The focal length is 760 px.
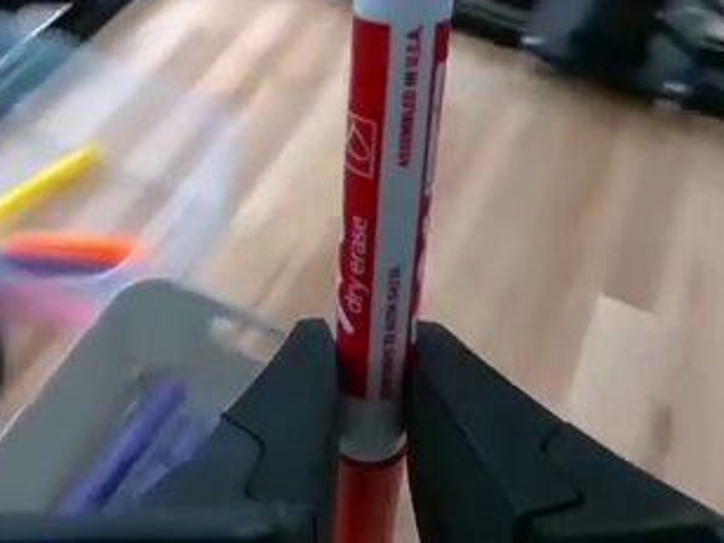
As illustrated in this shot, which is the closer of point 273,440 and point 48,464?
point 273,440

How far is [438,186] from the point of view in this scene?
1.678 feet

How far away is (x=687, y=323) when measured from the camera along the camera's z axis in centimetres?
46.6

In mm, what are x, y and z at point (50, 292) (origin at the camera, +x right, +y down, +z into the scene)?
(-175, 12, 418)

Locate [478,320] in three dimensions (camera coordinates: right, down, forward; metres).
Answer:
(0.067, 0.028, 0.451)

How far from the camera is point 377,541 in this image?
111 millimetres

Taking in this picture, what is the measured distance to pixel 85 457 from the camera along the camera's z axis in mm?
359

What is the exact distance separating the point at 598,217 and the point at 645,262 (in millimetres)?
42

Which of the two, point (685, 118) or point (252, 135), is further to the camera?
point (685, 118)

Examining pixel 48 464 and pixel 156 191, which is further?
pixel 156 191

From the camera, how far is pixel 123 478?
35.6 cm

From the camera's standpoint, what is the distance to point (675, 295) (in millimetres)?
478

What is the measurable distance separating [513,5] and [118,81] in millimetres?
323

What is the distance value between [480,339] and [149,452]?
193 millimetres

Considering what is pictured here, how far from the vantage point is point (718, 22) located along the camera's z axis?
627 millimetres

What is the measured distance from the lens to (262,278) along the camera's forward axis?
453 mm

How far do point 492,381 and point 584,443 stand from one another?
1.6 cm
